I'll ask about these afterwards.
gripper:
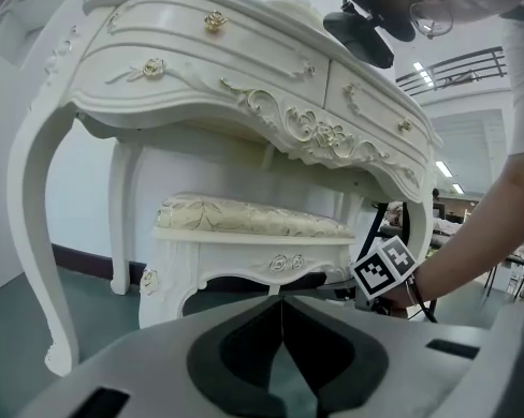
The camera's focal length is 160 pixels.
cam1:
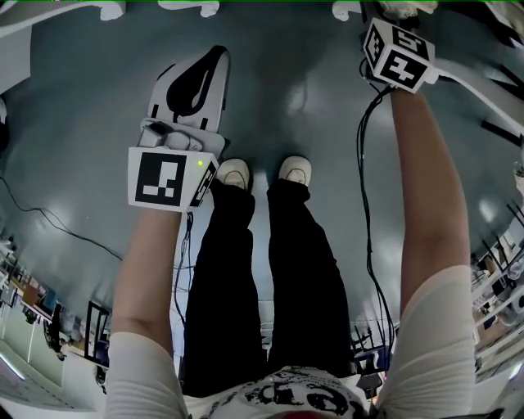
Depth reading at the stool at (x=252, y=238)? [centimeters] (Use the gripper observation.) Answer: 19.7 centimetres
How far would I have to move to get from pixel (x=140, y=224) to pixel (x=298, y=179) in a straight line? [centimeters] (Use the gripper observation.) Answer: 62.0 centimetres
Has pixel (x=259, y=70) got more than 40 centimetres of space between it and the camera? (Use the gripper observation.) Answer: nope
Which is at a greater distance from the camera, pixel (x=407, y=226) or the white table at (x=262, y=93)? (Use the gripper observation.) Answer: pixel (x=407, y=226)
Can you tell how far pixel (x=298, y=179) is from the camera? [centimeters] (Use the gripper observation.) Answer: 63.9 centimetres
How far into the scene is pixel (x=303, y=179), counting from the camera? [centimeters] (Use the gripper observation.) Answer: 63.5 centimetres
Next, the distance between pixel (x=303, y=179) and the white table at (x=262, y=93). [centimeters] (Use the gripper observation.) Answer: 47.2 centimetres
